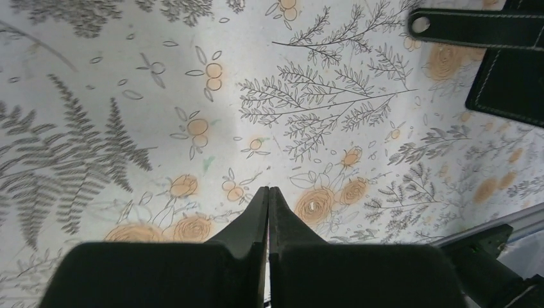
Of the two, the surface at column 273, row 201 and the holder @ column 513, row 80, which one is farther back? -> holder @ column 513, row 80
Can you tell how far the surface at column 212, row 95 is from the camera, in cm? A rough figure will do. Leave out the unit. -> 17
What's the distance to the surface at column 398, row 235 from the camera position, in cm? A rough figure will do. Leave out the unit. -> 32
